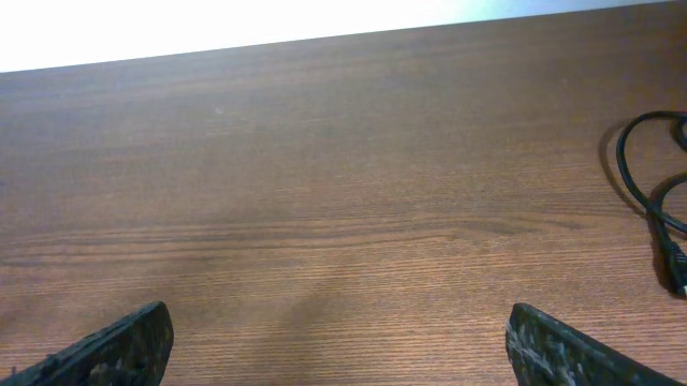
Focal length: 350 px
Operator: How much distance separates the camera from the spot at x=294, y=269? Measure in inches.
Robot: 10.5 inches
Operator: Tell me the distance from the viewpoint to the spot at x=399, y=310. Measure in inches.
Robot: 9.3 inches
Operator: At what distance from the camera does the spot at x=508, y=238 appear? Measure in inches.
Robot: 10.6 inches
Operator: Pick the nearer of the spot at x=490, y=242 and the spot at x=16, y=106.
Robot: The spot at x=490, y=242
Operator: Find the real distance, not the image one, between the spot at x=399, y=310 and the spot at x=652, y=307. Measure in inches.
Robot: 6.3 inches
